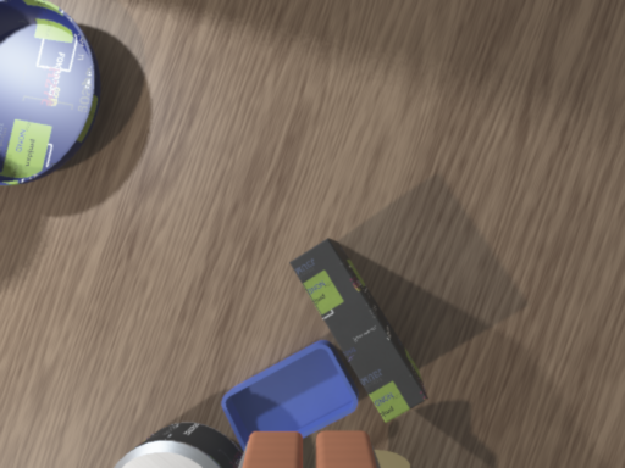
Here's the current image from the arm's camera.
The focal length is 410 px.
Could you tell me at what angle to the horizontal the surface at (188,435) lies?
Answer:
90 degrees.
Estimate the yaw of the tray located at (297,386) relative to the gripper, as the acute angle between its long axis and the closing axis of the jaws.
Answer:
29 degrees.
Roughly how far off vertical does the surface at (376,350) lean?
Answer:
90 degrees.
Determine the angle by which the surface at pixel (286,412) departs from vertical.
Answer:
90 degrees.
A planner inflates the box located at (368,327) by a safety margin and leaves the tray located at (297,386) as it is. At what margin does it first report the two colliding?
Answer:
13 millimeters.
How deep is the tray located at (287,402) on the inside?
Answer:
10 millimeters.
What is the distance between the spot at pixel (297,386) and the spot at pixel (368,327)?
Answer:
80 millimeters.
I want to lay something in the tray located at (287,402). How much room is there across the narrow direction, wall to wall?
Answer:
38 millimeters.
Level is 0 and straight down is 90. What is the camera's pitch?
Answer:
80 degrees.
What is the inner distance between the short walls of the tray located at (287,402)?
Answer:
70 millimeters.
